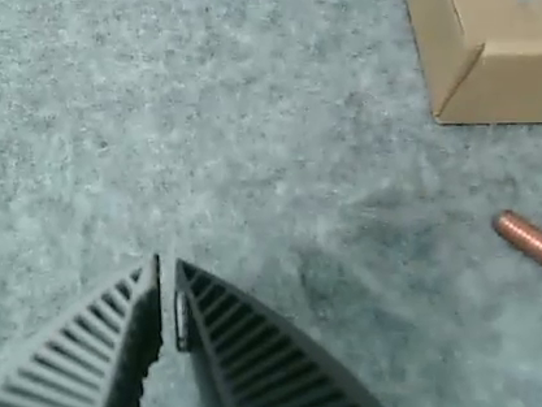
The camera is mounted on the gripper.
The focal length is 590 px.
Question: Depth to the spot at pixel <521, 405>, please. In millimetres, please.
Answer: 161 millimetres.

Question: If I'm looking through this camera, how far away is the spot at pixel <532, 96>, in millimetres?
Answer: 190 millimetres.

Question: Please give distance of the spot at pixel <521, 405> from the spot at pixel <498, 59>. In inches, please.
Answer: 3.7 inches.

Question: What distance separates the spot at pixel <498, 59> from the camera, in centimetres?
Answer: 17.3 centimetres.

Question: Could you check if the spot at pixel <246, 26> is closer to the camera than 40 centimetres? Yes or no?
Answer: Yes.

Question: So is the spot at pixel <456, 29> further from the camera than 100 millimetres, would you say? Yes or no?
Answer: Yes.

